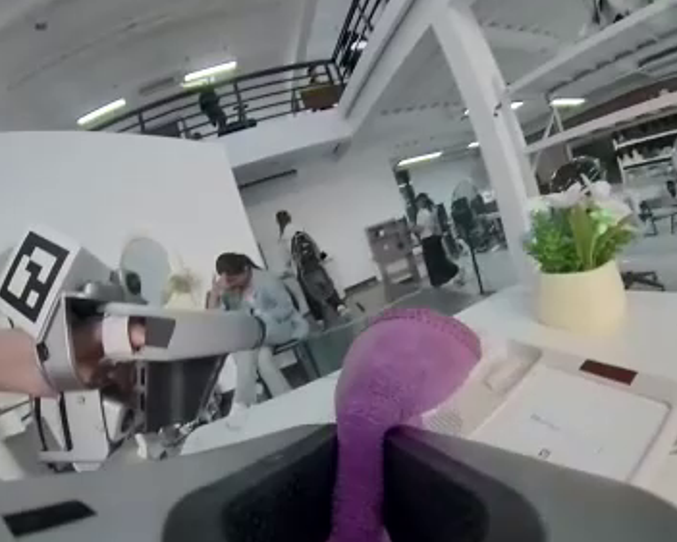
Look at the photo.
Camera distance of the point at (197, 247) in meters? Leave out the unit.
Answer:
2.23
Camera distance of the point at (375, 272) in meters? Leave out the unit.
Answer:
5.53
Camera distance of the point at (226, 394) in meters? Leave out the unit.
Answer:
2.28
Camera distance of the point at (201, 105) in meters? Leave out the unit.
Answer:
3.93
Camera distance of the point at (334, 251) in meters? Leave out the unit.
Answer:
5.36
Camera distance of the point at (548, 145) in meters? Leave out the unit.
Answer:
1.48
